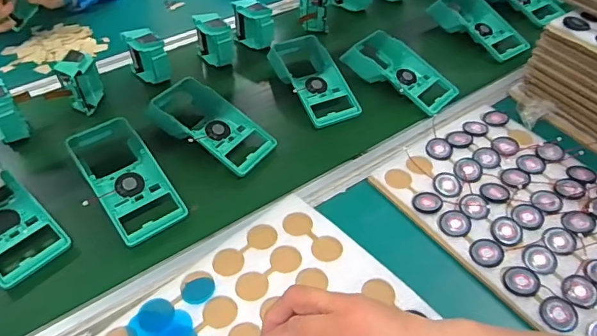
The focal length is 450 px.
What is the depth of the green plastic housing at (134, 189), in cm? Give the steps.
Opposite edges: (93, 126), (159, 233)
Actual span ≈ 15.6 cm
Span in pixels = √((159 − 93)² + (233 − 126)²) = 126 px
Distance from the camera = focal length × actual span ÷ span in pixels = 450 × 15.6 ÷ 126 = 55.7 cm
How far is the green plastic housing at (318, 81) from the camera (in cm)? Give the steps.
Opposite edges: (287, 40), (340, 122)
Actual span ≈ 15.7 cm
Span in pixels = √((340 − 287)² + (122 − 40)²) = 98 px
Distance from the camera = focal length × actual span ÷ span in pixels = 450 × 15.7 ÷ 98 = 72.1 cm
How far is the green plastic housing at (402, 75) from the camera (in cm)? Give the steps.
Opposite edges: (359, 41), (441, 109)
Actual span ≈ 17.4 cm
Span in pixels = √((441 − 359)² + (109 − 41)²) = 107 px
Distance from the camera = focal length × actual span ÷ span in pixels = 450 × 17.4 ÷ 107 = 73.2 cm
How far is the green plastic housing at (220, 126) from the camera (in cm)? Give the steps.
Opposite edges: (163, 91), (258, 163)
Actual span ≈ 16.8 cm
Span in pixels = √((258 − 163)² + (163 − 91)²) = 119 px
Distance from the camera = focal length × actual span ÷ span in pixels = 450 × 16.8 ÷ 119 = 63.5 cm
